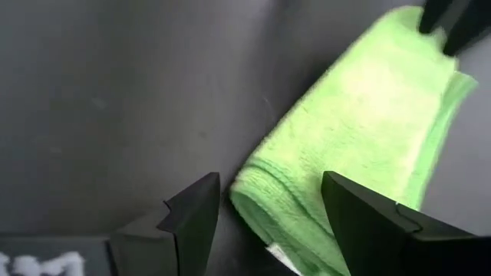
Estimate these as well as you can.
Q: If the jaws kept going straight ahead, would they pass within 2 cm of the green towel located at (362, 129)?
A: No.
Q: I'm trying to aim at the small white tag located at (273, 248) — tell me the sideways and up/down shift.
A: Right: 0.2 cm, down: 3.2 cm.
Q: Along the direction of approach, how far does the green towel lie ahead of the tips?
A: 2.5 cm.
